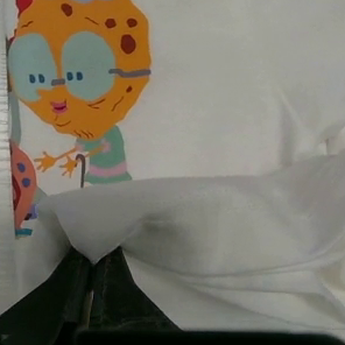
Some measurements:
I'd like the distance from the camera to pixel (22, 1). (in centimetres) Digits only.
21.1

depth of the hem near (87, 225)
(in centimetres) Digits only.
13.2

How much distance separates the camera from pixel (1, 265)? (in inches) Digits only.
8.4

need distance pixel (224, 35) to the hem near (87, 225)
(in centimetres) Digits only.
14.9

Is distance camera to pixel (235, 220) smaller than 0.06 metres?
no

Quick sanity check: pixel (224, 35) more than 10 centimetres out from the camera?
yes

